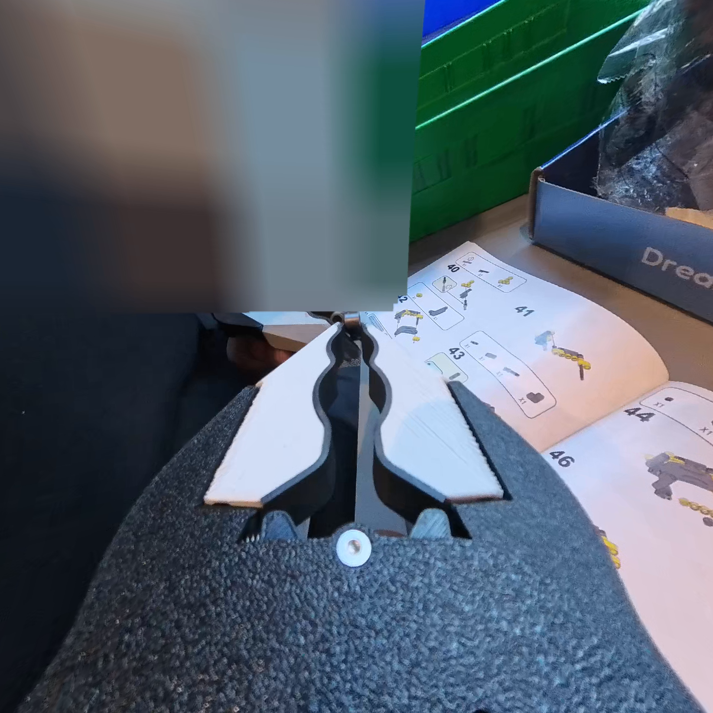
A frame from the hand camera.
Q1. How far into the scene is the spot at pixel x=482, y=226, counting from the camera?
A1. 29.4 cm.

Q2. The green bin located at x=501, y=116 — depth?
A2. 23.4 cm.

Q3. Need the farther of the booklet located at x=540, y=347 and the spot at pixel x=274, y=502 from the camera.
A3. The booklet located at x=540, y=347.

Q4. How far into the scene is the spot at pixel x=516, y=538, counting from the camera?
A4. 5.7 cm.

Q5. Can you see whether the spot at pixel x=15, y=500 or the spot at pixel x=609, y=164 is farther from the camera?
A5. The spot at pixel x=609, y=164.

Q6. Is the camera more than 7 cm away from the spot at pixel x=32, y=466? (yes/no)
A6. Yes.

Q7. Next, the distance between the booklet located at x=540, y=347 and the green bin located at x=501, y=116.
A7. 18.9 cm.

